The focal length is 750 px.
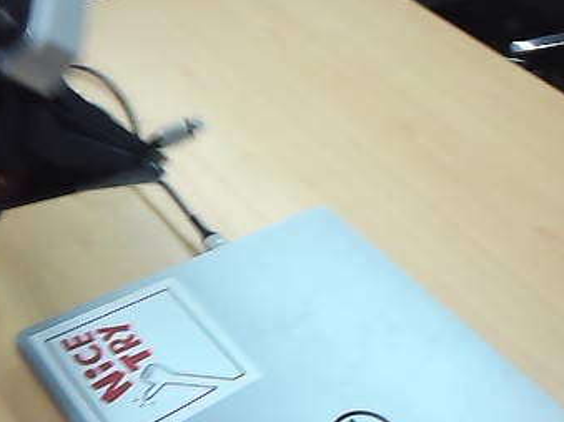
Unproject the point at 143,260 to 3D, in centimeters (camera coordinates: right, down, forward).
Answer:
(-9.0, 3.2, 49.6)

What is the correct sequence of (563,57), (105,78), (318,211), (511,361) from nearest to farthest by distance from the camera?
1. (511,361)
2. (318,211)
3. (105,78)
4. (563,57)

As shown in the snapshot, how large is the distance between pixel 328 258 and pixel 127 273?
130 millimetres

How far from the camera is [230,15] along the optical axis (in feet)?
2.611

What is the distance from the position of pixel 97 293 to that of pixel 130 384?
90 mm

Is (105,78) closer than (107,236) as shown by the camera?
No

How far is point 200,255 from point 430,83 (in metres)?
0.376

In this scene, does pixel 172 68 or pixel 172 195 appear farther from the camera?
pixel 172 68

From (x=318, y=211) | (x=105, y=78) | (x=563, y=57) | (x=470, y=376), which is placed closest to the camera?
(x=470, y=376)

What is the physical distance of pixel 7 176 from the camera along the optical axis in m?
0.346

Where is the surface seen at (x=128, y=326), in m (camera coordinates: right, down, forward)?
(-0.085, 0.065, 0.423)

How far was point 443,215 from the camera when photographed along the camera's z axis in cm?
58.9

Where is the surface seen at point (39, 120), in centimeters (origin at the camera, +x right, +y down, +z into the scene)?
(-11.1, -4.1, 35.5)

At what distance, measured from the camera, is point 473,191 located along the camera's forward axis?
621 millimetres

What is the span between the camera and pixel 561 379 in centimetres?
47.4

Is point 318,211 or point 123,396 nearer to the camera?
point 123,396

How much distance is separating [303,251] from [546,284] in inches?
7.38

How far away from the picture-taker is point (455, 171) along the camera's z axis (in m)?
0.639

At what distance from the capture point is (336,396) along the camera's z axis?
40.8cm

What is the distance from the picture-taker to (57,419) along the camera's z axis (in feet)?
1.292

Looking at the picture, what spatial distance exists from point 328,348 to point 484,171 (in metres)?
0.283

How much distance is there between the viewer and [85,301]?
0.459 meters

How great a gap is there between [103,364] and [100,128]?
0.405ft
